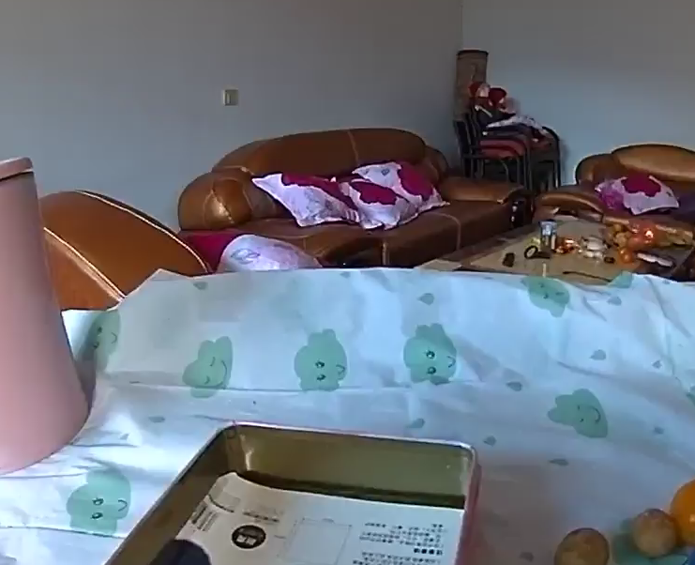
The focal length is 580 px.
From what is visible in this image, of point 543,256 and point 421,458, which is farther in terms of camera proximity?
point 543,256

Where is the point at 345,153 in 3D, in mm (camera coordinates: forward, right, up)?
(3324, -26, 758)

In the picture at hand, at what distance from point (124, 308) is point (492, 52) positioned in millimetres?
4699

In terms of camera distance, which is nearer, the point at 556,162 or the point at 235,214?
the point at 235,214

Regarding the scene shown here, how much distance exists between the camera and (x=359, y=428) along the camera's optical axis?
0.394 m

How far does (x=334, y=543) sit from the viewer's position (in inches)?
11.04

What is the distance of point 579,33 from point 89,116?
11.893 feet

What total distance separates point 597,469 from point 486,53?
4.843 meters

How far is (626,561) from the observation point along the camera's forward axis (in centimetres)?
24.4

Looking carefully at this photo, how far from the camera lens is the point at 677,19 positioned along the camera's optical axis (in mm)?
3566

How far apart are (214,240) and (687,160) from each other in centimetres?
333.5

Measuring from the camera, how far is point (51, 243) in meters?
1.274

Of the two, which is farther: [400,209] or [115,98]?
[400,209]

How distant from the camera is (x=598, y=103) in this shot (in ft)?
13.408

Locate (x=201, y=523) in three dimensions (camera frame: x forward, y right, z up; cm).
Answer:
(29.0, -8.5, -12.8)

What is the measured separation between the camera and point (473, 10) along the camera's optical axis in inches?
179.12

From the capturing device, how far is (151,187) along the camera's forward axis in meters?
2.683

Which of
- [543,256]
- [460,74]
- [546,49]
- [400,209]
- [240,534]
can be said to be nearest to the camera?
[240,534]

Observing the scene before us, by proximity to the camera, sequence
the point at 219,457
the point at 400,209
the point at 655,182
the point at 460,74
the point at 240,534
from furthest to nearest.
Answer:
1. the point at 460,74
2. the point at 655,182
3. the point at 400,209
4. the point at 219,457
5. the point at 240,534

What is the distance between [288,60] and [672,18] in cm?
288.7

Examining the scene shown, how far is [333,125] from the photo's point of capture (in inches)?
142.38

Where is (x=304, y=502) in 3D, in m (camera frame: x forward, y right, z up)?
(0.315, -0.028, -0.125)

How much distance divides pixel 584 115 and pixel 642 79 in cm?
57.0
